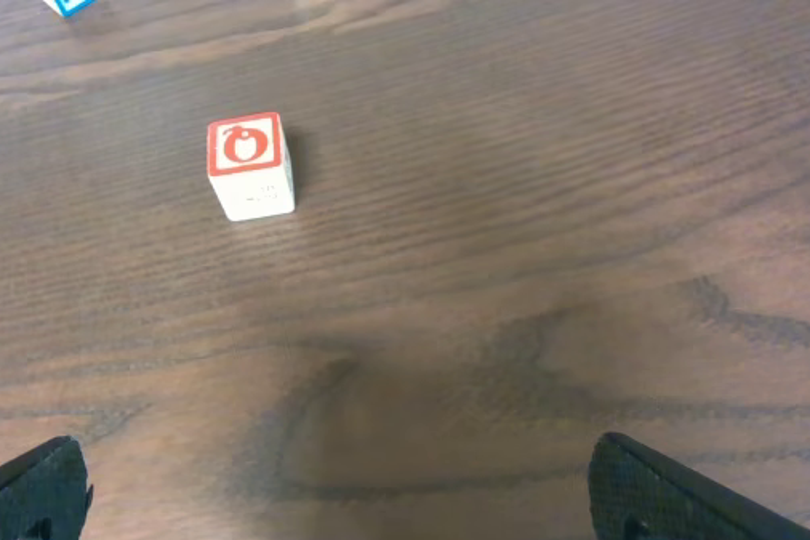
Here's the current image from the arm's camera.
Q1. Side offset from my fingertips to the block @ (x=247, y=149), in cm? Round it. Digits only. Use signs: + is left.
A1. 3

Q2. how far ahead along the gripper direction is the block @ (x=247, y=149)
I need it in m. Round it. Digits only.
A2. 0.14

